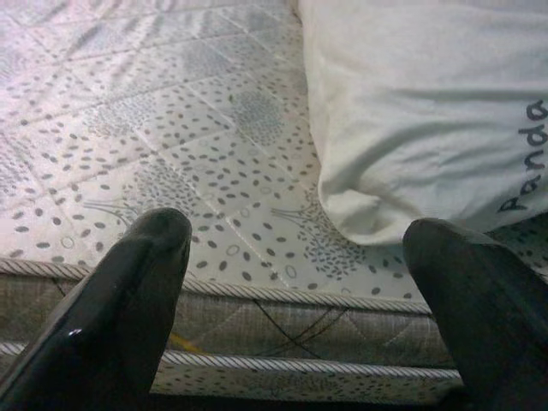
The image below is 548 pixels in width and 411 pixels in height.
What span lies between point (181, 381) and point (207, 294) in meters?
0.134

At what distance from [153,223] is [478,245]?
76mm

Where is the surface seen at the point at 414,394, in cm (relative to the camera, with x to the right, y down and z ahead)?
(14.1, 19.7, 36.1)

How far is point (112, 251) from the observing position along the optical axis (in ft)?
0.241

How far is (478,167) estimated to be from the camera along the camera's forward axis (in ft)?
0.827

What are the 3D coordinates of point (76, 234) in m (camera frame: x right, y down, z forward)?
(-0.157, 0.023, 0.270)

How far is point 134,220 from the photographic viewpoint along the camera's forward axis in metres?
0.287

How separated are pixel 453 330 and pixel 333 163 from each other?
0.702 feet

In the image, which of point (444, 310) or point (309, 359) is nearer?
point (444, 310)

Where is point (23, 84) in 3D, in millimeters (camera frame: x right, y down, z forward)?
(-280, -132, 382)

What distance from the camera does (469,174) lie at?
252mm

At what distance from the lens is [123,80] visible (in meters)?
0.421

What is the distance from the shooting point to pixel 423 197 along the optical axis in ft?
0.819

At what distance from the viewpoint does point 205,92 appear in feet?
1.427

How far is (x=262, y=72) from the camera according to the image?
50.3 cm

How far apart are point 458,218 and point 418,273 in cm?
18.6

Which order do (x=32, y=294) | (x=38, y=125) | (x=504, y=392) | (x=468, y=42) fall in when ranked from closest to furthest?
(x=504, y=392) → (x=32, y=294) → (x=468, y=42) → (x=38, y=125)

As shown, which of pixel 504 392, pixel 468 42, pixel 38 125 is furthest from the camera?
pixel 38 125

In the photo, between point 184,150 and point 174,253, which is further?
point 184,150

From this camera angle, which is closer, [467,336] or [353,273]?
[467,336]

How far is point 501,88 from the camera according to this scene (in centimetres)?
26.0

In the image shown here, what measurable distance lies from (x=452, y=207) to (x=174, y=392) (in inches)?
13.00

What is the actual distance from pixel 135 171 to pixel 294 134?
0.616ft
